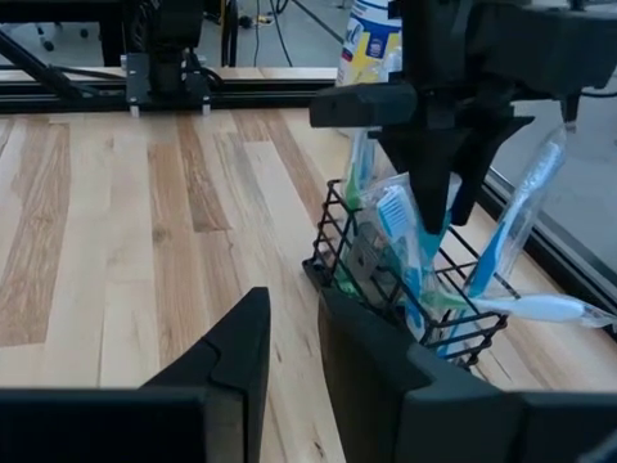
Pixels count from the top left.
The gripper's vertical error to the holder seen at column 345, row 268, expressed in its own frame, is 9.1 cm down.
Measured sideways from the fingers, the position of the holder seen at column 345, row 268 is 6.3 cm right.
